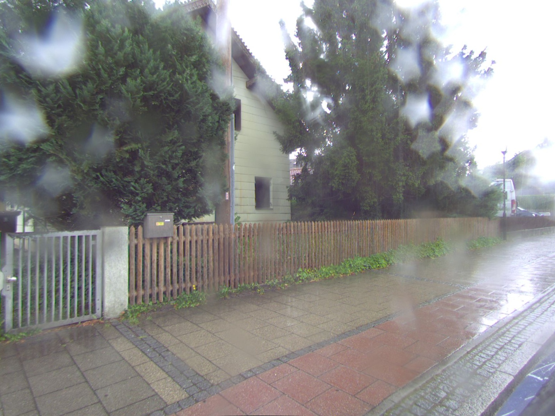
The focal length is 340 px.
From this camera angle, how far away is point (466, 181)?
12998 mm

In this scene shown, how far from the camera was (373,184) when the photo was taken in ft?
31.1

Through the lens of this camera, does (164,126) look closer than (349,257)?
Yes

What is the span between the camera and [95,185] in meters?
4.16

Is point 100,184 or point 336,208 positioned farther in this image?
point 336,208

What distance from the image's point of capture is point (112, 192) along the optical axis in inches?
177

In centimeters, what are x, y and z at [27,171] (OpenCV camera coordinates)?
(-307, -44, 410)

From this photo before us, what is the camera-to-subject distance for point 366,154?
888 centimetres

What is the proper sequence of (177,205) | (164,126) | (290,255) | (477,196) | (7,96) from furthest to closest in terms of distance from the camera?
(477,196)
(290,255)
(177,205)
(164,126)
(7,96)

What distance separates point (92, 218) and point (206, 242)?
178 cm

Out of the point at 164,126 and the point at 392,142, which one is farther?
the point at 392,142

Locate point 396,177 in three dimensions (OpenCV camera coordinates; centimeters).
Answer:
(312, -77, 919)

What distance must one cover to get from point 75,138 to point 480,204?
45.4 feet

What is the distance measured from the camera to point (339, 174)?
8948 millimetres

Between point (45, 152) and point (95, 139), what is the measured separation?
0.54m

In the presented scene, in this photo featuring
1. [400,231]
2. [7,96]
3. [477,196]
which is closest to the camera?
[7,96]

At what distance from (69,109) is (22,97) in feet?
1.70

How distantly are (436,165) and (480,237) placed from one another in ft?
15.2

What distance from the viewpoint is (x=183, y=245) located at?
16.1ft

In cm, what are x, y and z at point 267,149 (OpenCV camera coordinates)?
(-38, -208, 1278)

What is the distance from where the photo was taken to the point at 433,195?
12635 mm

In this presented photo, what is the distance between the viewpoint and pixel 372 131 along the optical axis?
28.1ft

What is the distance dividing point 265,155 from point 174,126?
8.28 metres
